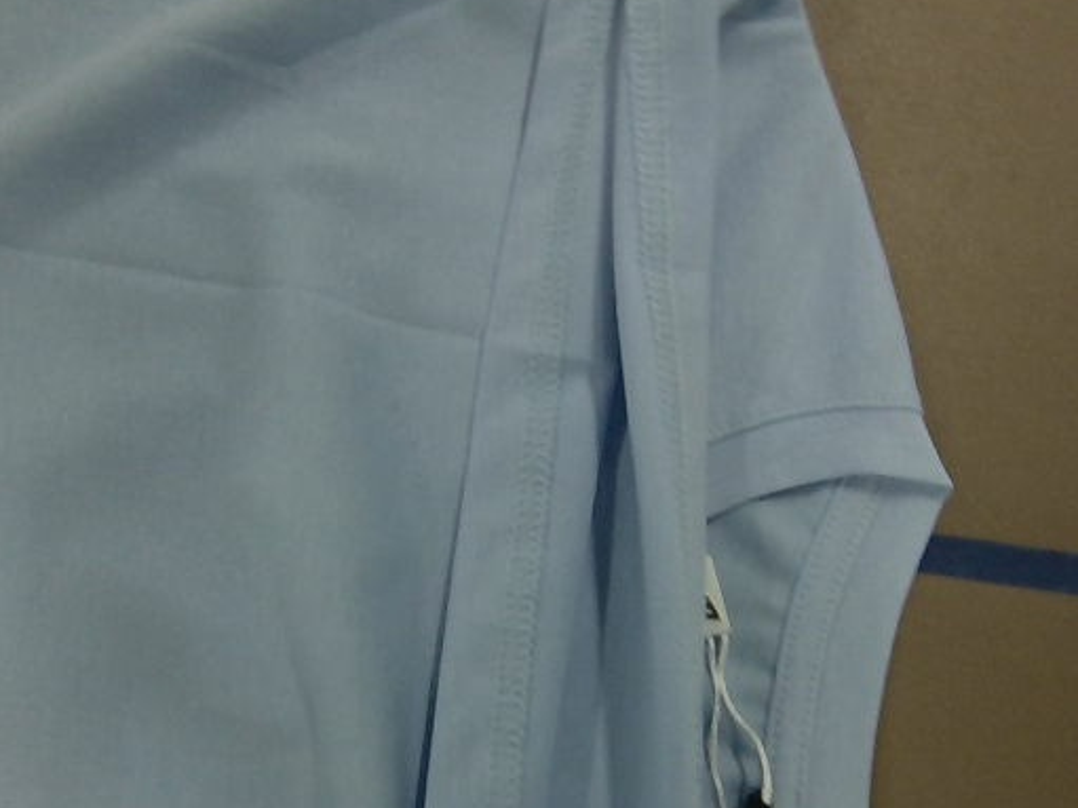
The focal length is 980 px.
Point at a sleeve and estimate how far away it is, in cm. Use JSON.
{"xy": [825, 475], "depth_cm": 23.4}
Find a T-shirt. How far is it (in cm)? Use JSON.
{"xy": [338, 353], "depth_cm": 23.9}
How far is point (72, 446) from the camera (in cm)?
23.4
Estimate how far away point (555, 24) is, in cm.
25.6
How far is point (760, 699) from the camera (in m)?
0.22
